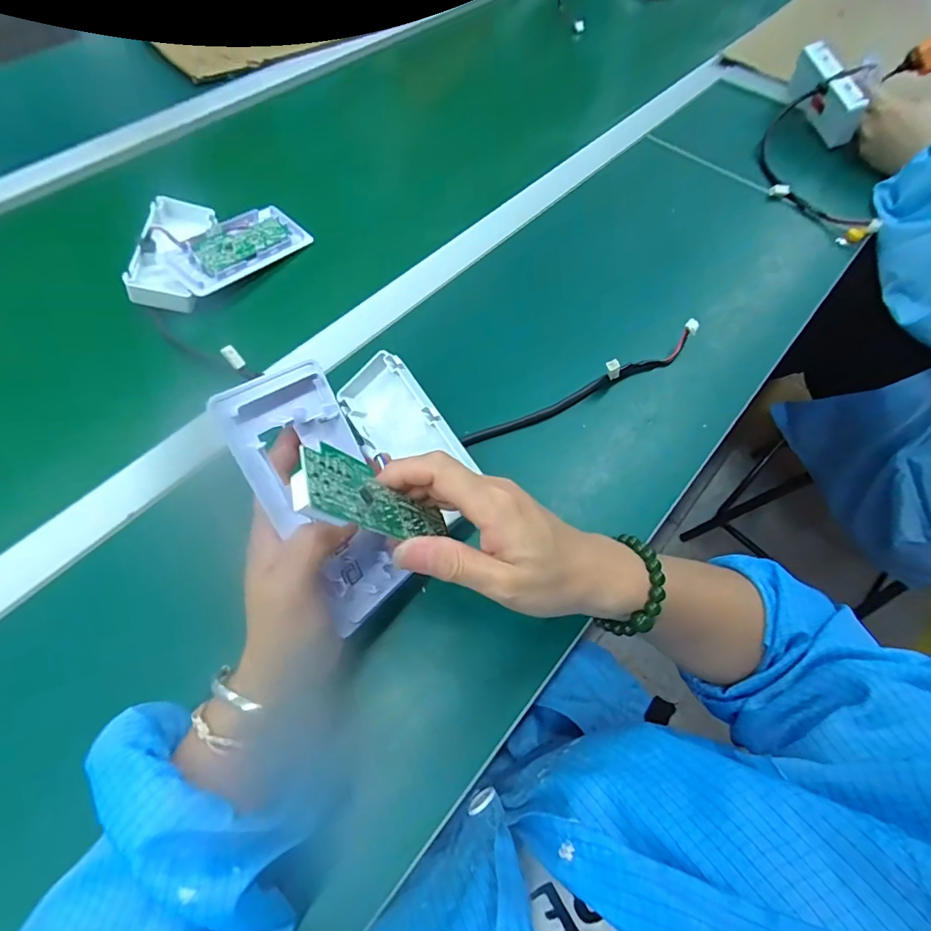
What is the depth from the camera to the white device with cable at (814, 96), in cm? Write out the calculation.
Opposite edges: (822, 42), (827, 228)
Actual size parallel to the image plane: about 22.9 cm
Size in pixels = sqrt((827 - 822)^2 + (228 - 42)^2) = 186 px
Focal length: about 470 px
Depth = focal length * actual size / size in pixels = 470 * 22.9 / 186 = 57.9 cm
